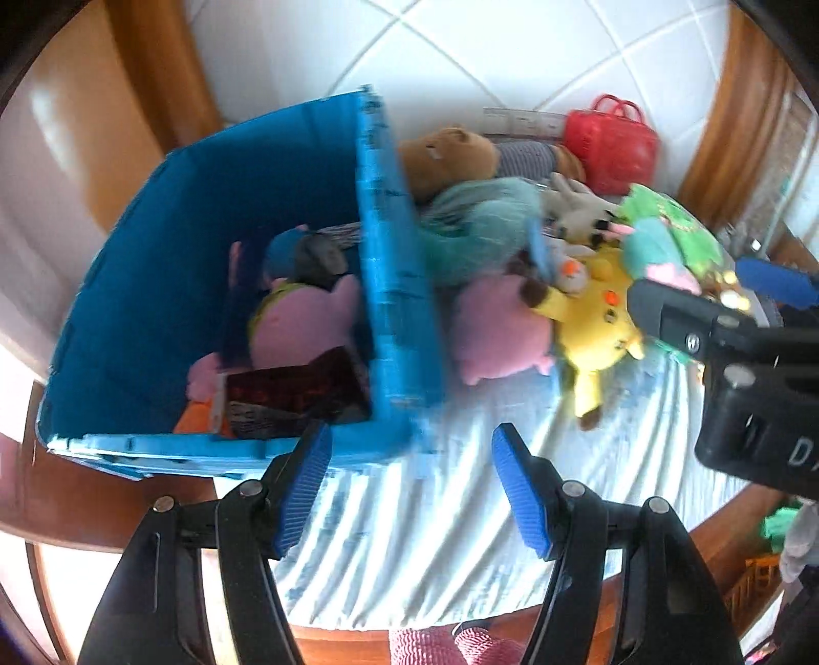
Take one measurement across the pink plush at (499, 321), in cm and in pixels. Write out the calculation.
Physical size ≈ 13.9 cm
Endpoints: (493, 275), (507, 375)
Size in the image = √((507 - 493)² + (375 - 275)²) = 101 px
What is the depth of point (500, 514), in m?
0.374
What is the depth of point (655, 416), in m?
0.409
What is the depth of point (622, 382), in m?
0.447
